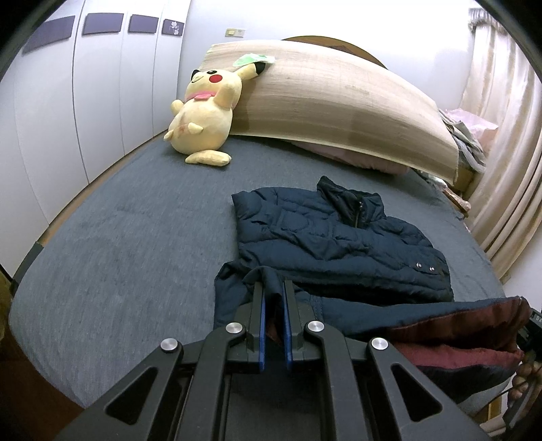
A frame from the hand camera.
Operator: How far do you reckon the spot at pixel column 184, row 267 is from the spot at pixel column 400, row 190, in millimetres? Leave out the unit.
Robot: 812
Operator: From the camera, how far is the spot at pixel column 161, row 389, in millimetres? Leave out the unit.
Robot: 44
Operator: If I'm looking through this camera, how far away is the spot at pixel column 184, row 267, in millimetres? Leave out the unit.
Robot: 282
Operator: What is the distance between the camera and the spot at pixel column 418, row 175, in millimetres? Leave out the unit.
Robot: 975
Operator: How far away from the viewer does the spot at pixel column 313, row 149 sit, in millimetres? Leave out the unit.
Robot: 699
